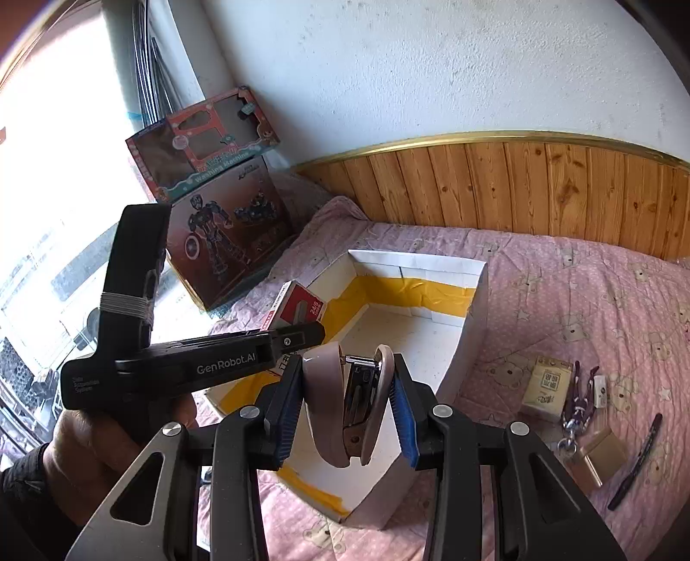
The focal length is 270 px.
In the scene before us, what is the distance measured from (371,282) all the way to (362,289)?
1.10 inches

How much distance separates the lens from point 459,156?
493 millimetres

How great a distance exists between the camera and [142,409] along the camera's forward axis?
0.284ft

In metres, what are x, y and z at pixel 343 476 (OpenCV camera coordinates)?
(-0.001, 0.214, 0.255)

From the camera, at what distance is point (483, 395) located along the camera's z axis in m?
0.278

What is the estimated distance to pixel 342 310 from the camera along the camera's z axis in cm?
43.3

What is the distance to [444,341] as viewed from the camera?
1.198 feet

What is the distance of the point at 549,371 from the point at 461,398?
117mm

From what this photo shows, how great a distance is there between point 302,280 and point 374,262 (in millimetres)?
300

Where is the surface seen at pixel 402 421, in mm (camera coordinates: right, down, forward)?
(20, 44, 82)

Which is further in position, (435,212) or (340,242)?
(340,242)

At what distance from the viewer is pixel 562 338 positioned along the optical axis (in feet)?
0.911

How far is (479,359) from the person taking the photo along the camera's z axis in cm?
32.0

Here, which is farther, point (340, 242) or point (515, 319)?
point (340, 242)

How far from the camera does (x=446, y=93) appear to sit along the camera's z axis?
1.350ft

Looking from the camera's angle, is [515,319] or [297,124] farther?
[297,124]

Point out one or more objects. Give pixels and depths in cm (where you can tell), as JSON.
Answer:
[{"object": "pink stapler", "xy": [341, 405], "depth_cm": 9.9}, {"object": "dark pen", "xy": [638, 465]}, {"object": "small brown box", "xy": [601, 455]}, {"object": "small beige carton", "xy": [547, 386], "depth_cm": 22.2}, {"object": "purple keychain", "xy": [576, 401]}]

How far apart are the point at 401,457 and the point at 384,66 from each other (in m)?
0.695
